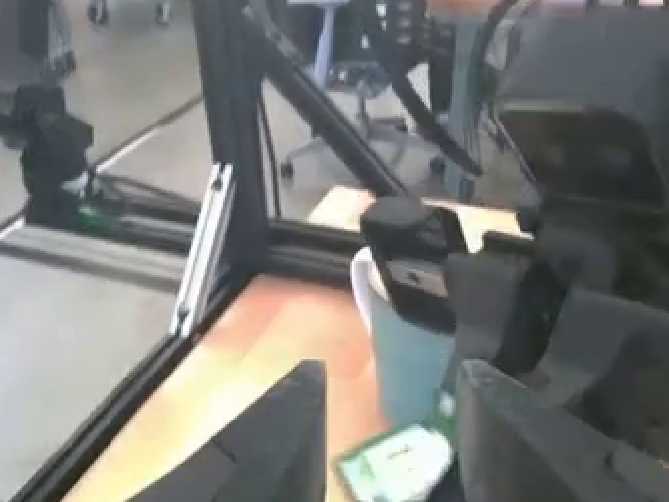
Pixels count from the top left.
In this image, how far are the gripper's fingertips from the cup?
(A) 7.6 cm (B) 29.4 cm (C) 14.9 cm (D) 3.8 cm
B
